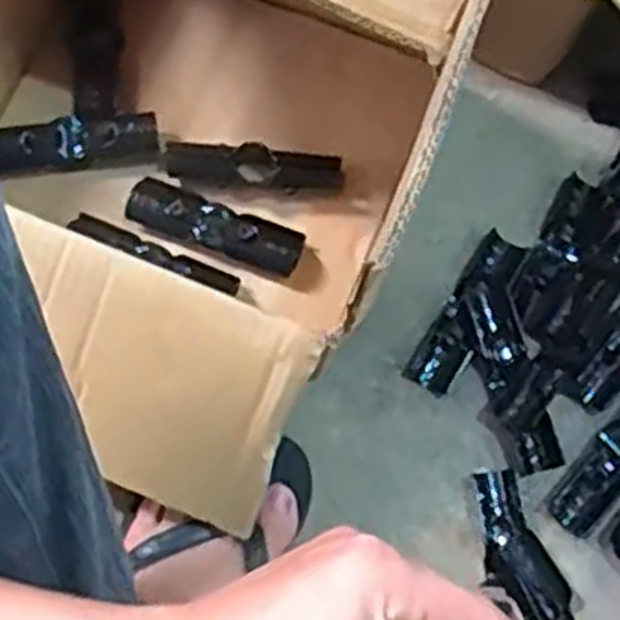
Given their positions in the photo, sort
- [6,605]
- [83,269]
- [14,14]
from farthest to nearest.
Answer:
1. [14,14]
2. [83,269]
3. [6,605]

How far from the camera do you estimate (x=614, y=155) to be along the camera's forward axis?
760 millimetres

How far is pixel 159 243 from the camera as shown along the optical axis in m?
0.70

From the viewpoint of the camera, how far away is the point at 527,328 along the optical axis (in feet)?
2.33

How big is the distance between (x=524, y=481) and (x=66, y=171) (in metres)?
0.40

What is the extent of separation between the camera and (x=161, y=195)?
71.3cm

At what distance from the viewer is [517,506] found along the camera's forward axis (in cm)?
67.8

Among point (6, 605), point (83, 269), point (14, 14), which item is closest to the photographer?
point (6, 605)

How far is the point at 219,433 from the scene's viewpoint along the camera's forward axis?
1.900 feet

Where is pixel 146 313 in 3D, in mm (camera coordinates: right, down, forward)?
(-98, 1, 568)

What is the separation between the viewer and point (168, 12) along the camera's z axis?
747 mm

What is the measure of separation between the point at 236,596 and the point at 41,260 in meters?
0.31

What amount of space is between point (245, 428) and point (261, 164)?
0.734ft

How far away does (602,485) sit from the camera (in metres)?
0.68

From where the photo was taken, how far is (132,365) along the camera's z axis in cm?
57.9

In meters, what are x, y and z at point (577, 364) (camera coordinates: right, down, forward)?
(0.186, 0.037, 0.685)

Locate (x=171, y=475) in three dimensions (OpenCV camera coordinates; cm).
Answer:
(-8.5, 10.1, 59.5)

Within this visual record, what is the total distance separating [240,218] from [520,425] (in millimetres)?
243

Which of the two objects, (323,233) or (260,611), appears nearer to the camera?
(260,611)

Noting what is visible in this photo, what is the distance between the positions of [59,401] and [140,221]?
0.28 metres

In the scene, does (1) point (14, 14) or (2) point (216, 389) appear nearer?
(2) point (216, 389)

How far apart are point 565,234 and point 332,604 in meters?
0.48
